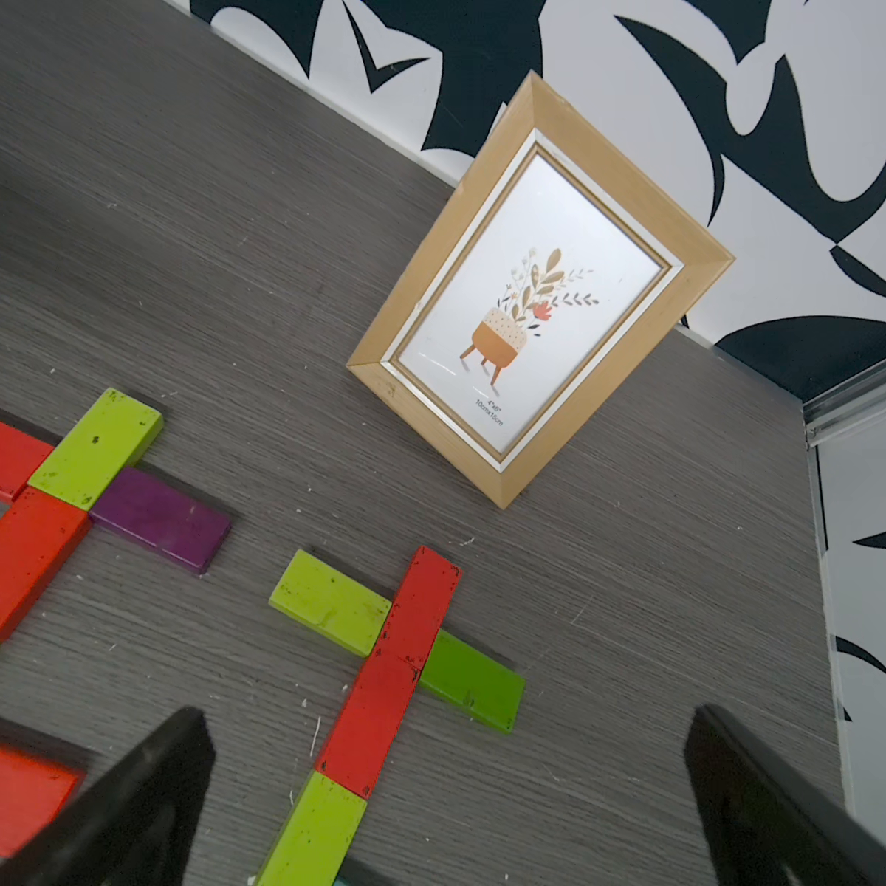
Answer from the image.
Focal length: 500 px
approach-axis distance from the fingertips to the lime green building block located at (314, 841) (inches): 2.4
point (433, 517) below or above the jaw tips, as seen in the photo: above
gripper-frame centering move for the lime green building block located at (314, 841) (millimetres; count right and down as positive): [-65, 158]
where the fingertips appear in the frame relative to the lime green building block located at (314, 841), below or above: above
